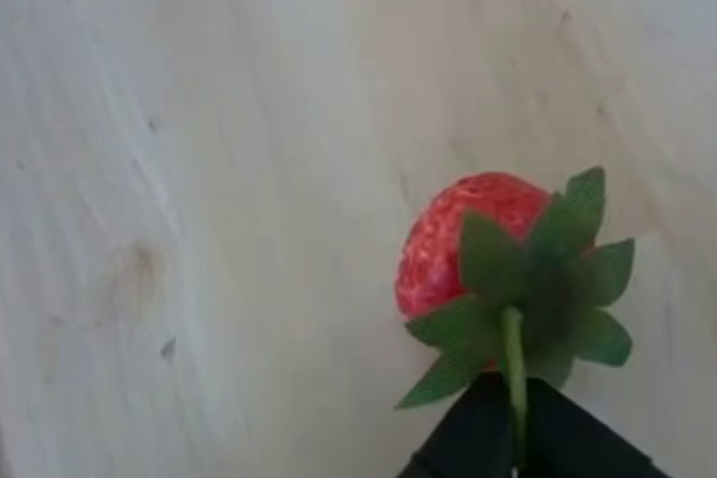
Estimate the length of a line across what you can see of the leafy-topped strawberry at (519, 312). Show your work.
Real size ≈ 3.4 cm
Edge pixels: (409, 316), (603, 309)
Apparent size = √((603 − 409)² + (316 − 309)²) = 194 px
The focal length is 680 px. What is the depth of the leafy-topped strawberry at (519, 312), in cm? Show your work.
Distance from the camera = focal length × real size ÷ apparent size = 680 × 3.4 ÷ 194 = 11.9 cm
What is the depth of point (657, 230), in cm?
13.3
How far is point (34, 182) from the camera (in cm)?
13.8
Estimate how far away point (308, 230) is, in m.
0.134
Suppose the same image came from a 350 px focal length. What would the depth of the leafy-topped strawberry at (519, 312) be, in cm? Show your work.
Distance from the camera = focal length × real size ÷ apparent size = 350 × 3.4 ÷ 194 = 6.1 cm
